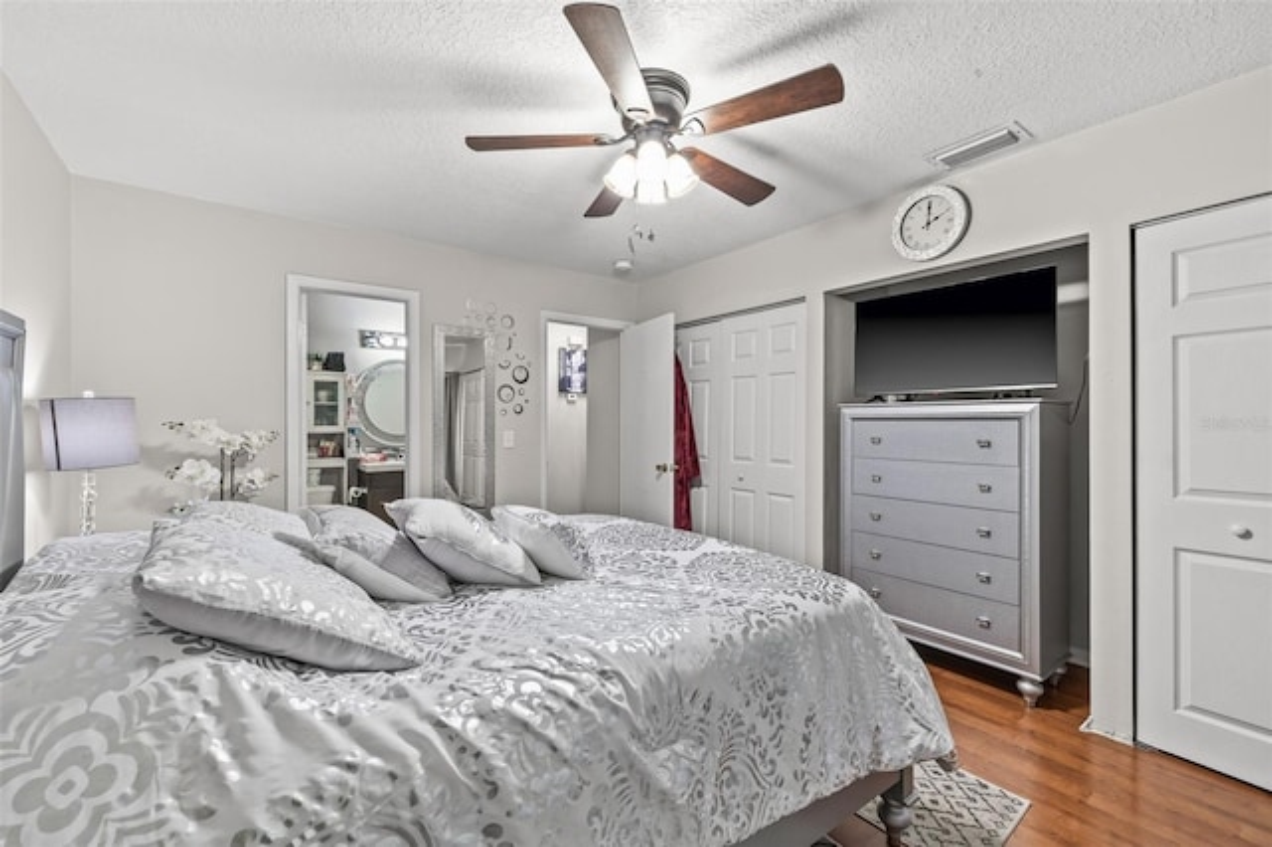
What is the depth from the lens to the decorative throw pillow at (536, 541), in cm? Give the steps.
Edges: (507, 505), (583, 579)
True size across the line of sight ≈ 33.3 cm
Size in the image = √((583 - 507)² + (579 - 505)²) = 106 px
Focal length ≈ 580 px
Depth = focal length · true size / size in the image = 580 · 33.3 / 106 = 182.2 cm
